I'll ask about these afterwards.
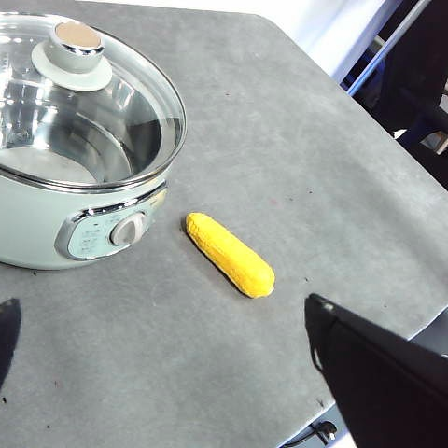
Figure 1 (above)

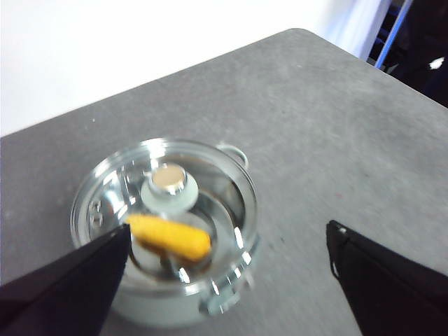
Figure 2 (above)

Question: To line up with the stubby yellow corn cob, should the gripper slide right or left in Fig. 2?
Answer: Left.

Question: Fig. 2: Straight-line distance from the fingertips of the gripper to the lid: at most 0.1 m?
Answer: No.

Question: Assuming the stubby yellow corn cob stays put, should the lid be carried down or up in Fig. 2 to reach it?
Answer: Down.

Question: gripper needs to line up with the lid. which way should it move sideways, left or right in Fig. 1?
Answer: Left.

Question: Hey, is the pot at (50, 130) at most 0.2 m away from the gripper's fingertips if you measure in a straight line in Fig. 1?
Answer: No.

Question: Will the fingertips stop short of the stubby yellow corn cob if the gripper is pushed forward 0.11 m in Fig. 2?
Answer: Yes.

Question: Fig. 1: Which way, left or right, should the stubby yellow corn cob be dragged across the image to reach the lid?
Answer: Left.

